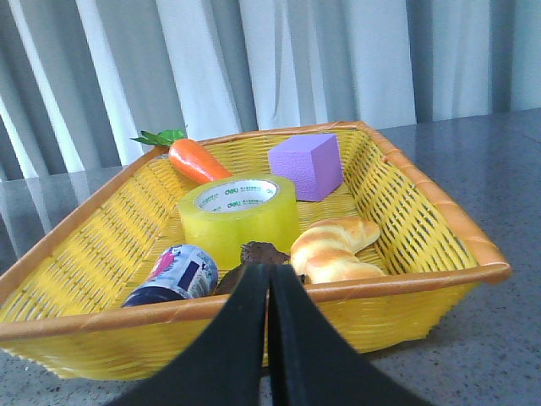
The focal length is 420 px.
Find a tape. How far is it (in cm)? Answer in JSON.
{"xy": [245, 200], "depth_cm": 42.5}
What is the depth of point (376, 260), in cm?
33.5
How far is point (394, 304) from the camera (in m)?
0.21
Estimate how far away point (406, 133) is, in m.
0.69
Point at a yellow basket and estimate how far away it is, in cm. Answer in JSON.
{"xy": [62, 292], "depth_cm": 28.3}
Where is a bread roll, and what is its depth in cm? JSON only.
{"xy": [324, 251], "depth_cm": 27.5}
